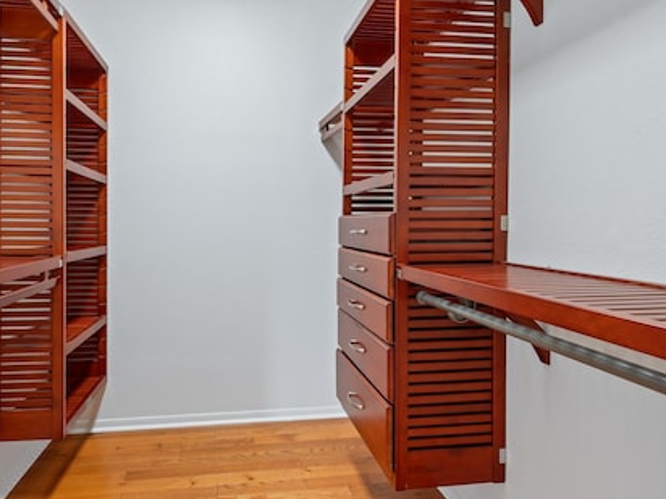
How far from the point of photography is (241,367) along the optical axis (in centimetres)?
271

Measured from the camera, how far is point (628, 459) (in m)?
1.18

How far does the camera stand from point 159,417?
259cm

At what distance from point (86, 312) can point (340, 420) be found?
4.90 ft

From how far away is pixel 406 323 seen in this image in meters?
1.49

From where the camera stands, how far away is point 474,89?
1534 millimetres

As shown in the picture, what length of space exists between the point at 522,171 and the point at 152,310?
195 cm

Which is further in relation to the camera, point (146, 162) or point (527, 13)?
point (146, 162)

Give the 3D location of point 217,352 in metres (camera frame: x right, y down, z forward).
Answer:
(-0.65, 0.57, 2.67)

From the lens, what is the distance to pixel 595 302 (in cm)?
84

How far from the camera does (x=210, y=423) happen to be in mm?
2654

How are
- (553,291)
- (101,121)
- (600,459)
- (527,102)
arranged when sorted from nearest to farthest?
1. (553,291)
2. (600,459)
3. (527,102)
4. (101,121)

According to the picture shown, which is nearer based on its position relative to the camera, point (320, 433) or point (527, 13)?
point (527, 13)

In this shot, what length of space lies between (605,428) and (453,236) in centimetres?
60

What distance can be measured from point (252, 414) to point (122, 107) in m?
1.84

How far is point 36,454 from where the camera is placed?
85.4 inches

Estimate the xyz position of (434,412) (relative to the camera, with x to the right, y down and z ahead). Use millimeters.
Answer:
(290, 483, 1521)

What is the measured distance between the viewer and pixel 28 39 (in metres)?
1.64

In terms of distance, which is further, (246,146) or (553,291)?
(246,146)

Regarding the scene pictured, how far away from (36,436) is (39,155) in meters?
1.04

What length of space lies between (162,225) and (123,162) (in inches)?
15.7

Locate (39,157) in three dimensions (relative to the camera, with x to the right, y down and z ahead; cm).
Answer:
(-109, -34, 167)

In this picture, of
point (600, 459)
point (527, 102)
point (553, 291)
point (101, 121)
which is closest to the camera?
point (553, 291)
